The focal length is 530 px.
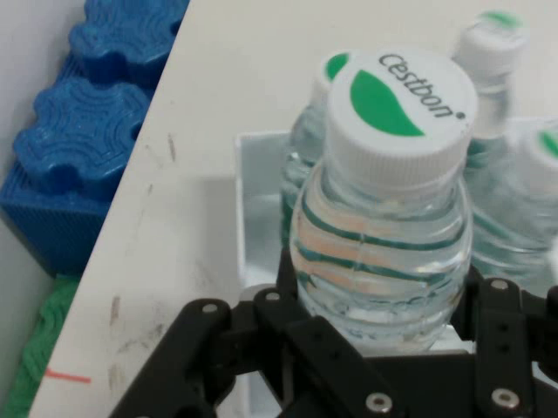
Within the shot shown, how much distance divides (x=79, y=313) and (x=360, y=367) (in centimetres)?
33.6

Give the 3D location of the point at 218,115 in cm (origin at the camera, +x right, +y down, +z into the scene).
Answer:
(-5.9, -9.0, 50.9)

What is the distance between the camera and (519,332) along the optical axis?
11.8 centimetres

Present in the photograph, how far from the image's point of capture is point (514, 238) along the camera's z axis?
0.893 ft

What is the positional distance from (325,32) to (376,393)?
54.2cm

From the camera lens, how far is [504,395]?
0.318ft

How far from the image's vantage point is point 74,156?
516 mm

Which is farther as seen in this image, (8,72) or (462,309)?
(8,72)

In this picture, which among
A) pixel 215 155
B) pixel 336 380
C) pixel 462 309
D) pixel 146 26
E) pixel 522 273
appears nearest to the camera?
pixel 336 380

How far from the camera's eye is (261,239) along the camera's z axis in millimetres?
425

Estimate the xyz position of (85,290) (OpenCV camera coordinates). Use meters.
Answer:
(-0.147, 0.063, 0.404)

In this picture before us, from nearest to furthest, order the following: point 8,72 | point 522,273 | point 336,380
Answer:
1. point 336,380
2. point 522,273
3. point 8,72

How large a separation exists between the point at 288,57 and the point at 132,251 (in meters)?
0.27

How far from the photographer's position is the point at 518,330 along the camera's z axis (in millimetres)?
118

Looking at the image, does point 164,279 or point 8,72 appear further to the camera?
point 8,72

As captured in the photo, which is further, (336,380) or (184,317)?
(184,317)

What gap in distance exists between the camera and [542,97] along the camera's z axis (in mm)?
543

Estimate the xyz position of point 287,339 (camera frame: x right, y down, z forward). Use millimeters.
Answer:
(2, 30, 121)

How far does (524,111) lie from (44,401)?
489 millimetres

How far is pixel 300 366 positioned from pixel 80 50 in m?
0.57

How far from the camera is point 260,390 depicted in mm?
361

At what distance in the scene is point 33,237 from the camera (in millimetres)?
595

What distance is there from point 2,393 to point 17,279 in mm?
130
